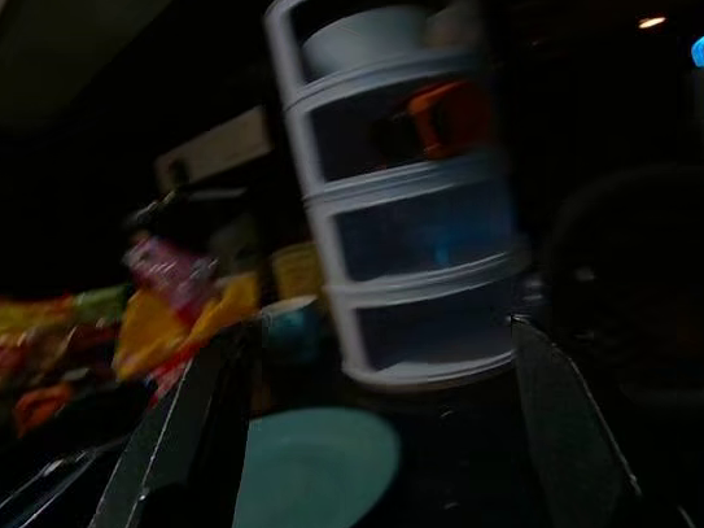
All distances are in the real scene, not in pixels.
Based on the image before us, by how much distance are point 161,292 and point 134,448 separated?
53.2cm

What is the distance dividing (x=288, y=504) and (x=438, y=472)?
0.347 feet

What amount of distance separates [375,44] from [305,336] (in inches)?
14.78

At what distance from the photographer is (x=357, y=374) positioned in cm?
57.7

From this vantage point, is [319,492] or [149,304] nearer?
[319,492]

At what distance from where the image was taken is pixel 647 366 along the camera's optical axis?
0.990ft

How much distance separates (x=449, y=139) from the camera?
1.627 ft

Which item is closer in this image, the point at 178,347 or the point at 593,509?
the point at 593,509

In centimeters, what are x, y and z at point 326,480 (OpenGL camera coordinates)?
(-1.9, -15.7, -38.1)

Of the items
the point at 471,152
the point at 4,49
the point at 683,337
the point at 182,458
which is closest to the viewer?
the point at 182,458

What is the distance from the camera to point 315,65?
52.8 centimetres

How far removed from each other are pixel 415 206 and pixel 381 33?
17.4 cm

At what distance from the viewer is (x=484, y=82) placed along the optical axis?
524 mm

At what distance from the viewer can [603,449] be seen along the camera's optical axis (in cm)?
7.1

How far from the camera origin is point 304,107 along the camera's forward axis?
1.758 feet

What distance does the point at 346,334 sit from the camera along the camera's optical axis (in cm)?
57.8

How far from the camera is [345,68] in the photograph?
1.682ft

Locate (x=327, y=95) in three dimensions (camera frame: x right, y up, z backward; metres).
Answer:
(-0.024, 0.170, -0.518)

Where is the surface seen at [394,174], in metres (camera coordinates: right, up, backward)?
(0.043, 0.090, -0.514)

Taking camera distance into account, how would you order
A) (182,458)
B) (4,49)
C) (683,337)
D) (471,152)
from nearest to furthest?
(182,458), (683,337), (471,152), (4,49)

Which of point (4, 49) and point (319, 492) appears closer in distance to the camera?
point (319, 492)

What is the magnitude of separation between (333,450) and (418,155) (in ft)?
0.93

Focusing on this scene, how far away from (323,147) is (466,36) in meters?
0.18
